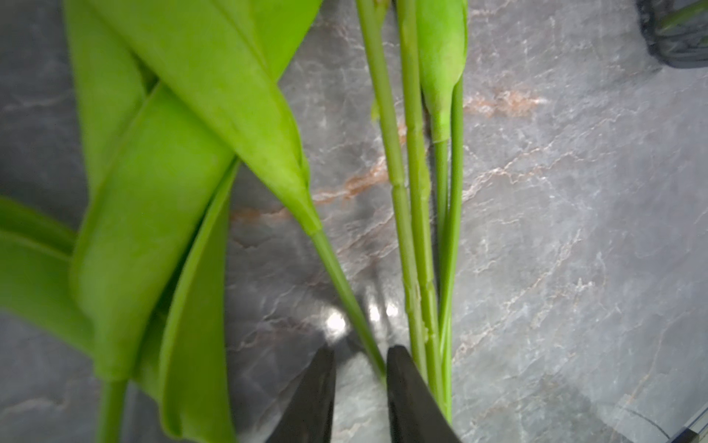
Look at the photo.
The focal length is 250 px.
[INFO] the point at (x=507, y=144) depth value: 0.12 m
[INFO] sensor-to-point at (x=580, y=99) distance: 0.14 m
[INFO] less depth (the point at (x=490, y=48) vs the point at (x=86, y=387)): the point at (x=86, y=387)
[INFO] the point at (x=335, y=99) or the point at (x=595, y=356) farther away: the point at (x=595, y=356)
